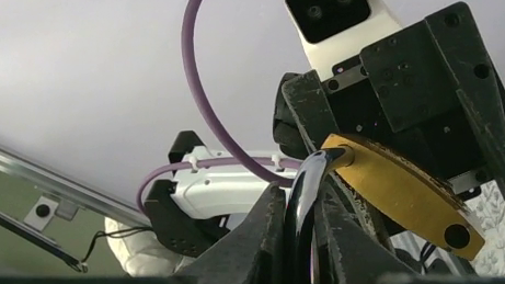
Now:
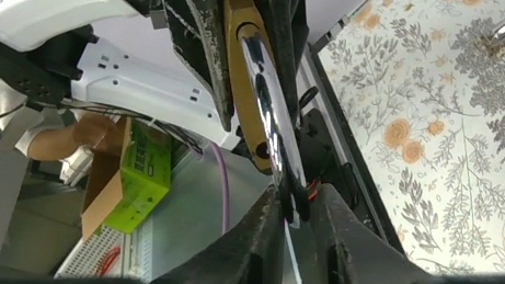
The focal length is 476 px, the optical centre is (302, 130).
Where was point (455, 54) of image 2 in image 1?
out of view
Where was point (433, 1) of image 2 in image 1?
out of view
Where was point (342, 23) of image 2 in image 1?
hidden
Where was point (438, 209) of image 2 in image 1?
out of view
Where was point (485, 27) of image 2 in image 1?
out of view
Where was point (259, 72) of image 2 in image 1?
hidden
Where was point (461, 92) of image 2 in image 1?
out of view
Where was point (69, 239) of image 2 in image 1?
out of view
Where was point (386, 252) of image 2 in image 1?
on the gripper
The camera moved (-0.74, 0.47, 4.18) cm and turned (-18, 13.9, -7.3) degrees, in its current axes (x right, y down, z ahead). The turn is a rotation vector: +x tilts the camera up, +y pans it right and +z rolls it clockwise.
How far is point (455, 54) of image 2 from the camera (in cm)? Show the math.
Match in image 1: out of view, so can't triangulate
Depth: about 58.4 cm
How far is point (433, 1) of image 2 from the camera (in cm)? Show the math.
Match in image 1: out of view, so can't triangulate
Depth: about 65.5 cm
